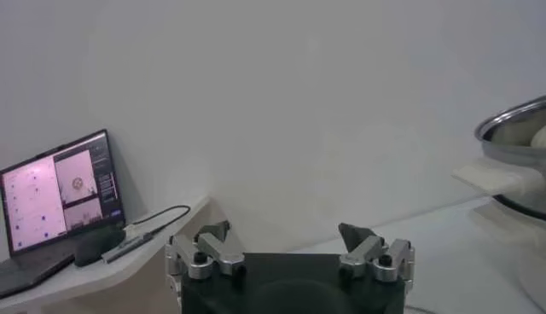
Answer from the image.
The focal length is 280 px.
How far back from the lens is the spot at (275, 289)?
around 137 mm
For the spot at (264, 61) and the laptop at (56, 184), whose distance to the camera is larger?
the laptop at (56, 184)
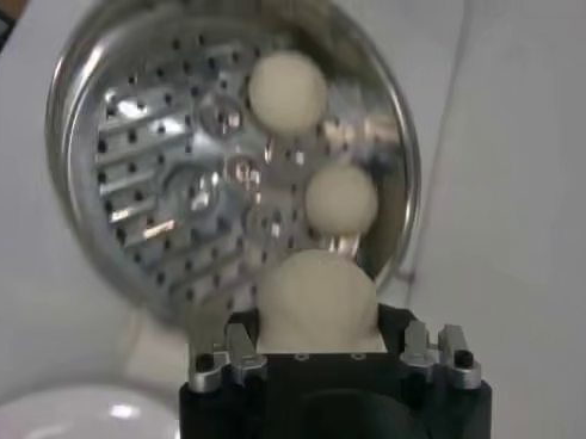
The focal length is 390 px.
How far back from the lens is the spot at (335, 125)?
around 415 mm
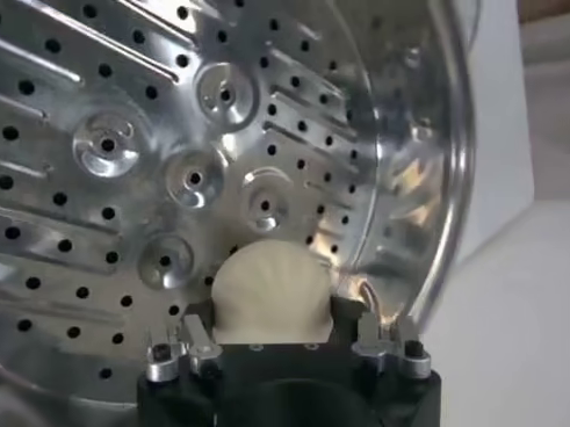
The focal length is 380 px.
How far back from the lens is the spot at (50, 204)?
around 185 mm
